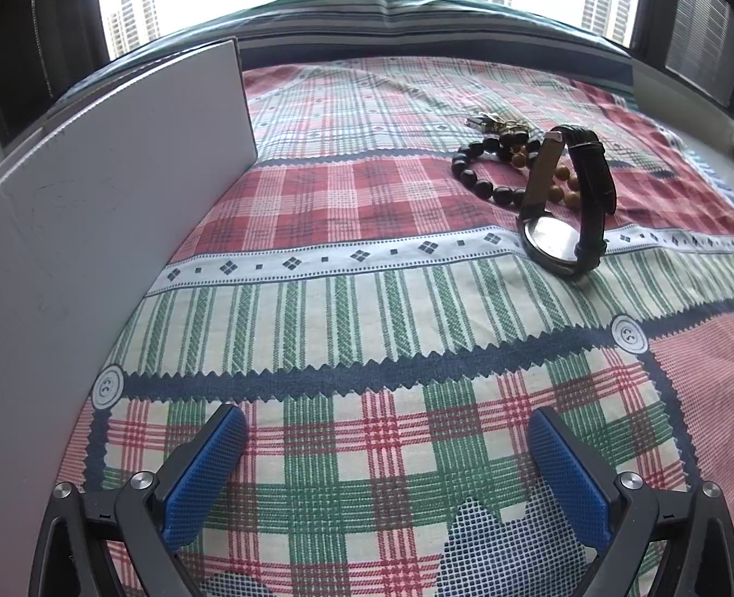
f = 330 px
deeper object, pixel (537, 497) vs pixel (128, 150):
pixel (128, 150)
distance from pixel (550, 91) to pixel (528, 560) (cm):
55.7
nearer the camera, pixel (603, 441) or pixel (550, 91):
pixel (603, 441)
dist pixel (605, 388) to pixel (603, 441) (cm):
2.2
farther object (pixel (528, 560) | pixel (605, 388)):
pixel (605, 388)
sensor-to-pixel (505, 551) distance (cm):
7.5
